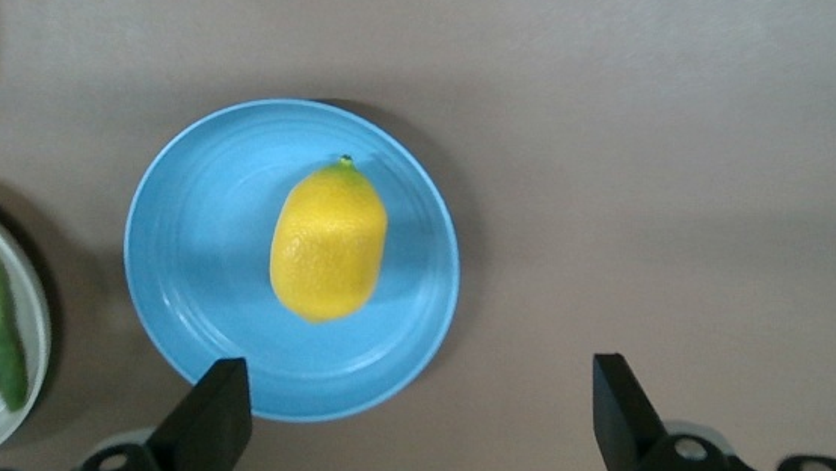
Q1. Check whether the width of the lemon near [329, 242] is under 8 cm. Format: JSON
A1. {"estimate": true}

Q2. Measure longest side of the lemon near [329, 242]. Use centimeters. Format: JSON
A2. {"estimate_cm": 9.1}

